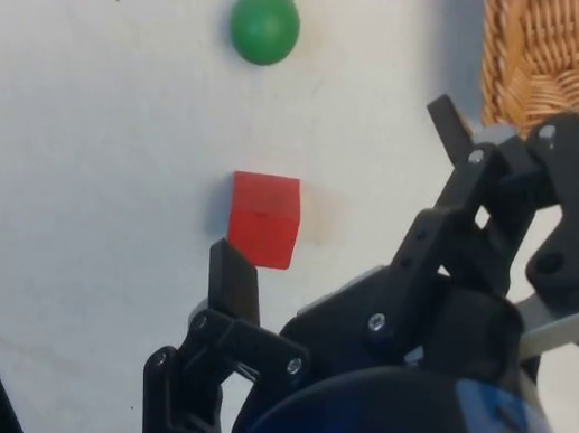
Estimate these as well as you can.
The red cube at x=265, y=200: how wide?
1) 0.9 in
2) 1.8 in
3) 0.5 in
2)
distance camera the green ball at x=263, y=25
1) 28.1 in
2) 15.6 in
2)
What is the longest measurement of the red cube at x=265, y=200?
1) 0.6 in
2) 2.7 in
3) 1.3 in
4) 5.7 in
2)
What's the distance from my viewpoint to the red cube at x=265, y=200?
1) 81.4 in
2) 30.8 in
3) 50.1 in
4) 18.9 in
4)
